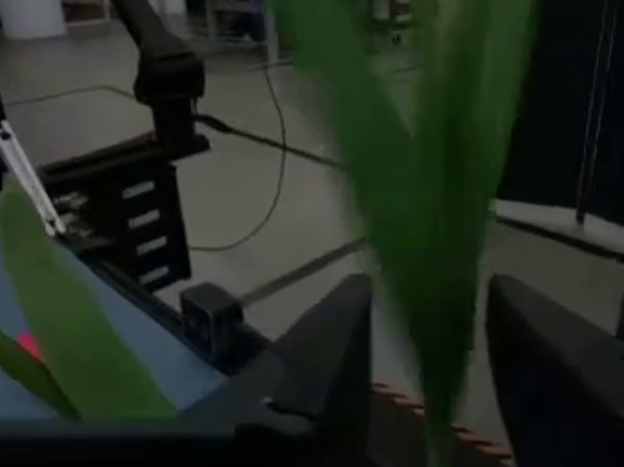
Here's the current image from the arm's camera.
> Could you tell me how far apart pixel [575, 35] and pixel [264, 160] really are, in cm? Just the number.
167.6
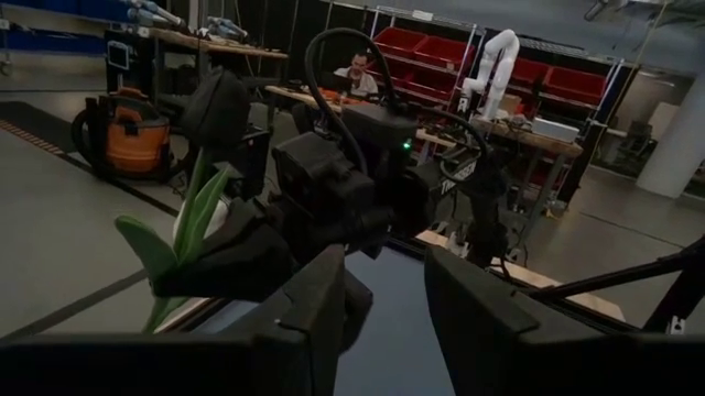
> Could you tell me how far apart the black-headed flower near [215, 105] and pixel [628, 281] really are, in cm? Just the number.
81.4
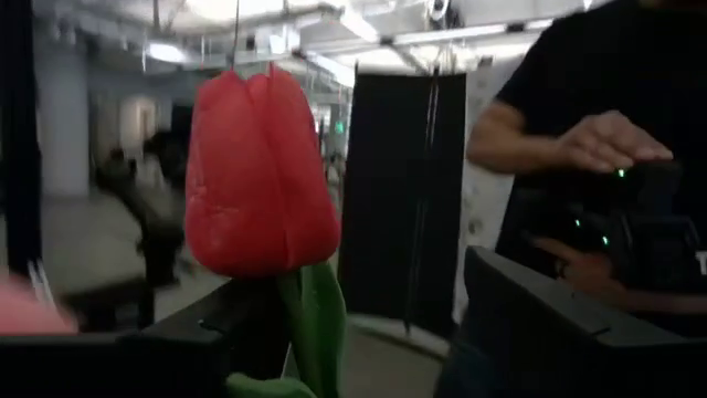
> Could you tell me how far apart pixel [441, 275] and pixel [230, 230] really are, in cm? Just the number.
217.8
